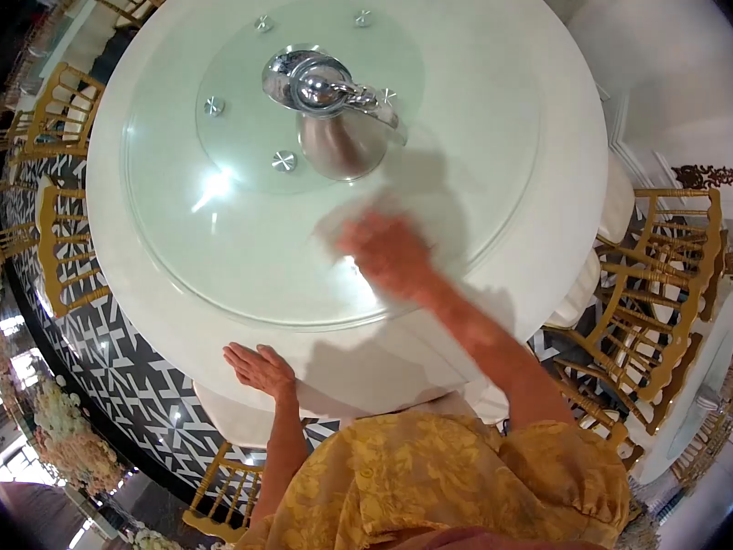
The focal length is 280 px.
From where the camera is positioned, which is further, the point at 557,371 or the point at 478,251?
the point at 557,371

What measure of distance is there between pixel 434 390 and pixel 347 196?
44.1 cm

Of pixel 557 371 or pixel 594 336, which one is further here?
pixel 557 371

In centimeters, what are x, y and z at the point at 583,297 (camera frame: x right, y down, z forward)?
(81.0, 9.0, 81.7)

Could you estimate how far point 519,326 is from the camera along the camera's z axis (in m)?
0.544

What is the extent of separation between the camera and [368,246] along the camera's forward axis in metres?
0.474

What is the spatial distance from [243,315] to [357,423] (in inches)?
13.11

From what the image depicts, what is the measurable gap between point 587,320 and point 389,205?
147.7cm

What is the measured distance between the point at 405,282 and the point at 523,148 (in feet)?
1.273

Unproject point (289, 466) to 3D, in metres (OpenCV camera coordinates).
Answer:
(-0.125, 0.307, 0.363)

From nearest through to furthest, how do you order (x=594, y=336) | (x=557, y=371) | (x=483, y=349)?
1. (x=483, y=349)
2. (x=594, y=336)
3. (x=557, y=371)

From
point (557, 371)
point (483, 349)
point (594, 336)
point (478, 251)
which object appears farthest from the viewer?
point (557, 371)

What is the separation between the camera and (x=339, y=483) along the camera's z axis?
25.2 centimetres

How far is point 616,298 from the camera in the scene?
2.433ft

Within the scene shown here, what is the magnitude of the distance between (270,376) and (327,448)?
0.857ft

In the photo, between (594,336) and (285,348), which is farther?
(594,336)

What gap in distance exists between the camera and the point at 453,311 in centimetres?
40.5

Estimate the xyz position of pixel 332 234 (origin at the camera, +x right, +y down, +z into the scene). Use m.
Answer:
(-0.060, -0.072, 0.492)

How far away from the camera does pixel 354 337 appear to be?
0.559m

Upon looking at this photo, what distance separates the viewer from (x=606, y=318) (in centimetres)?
74.7

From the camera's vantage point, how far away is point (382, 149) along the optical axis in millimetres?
434

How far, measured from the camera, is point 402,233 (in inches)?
17.85

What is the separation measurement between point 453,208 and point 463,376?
355 millimetres
